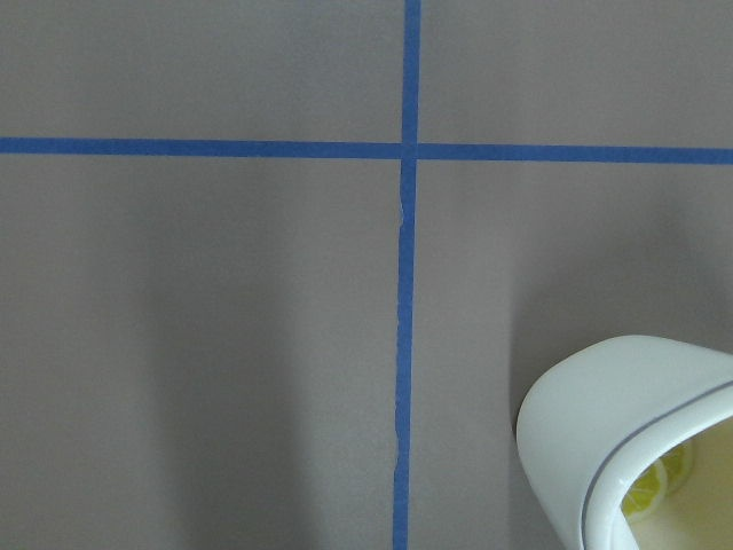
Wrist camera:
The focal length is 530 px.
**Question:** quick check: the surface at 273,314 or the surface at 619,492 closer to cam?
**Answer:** the surface at 619,492

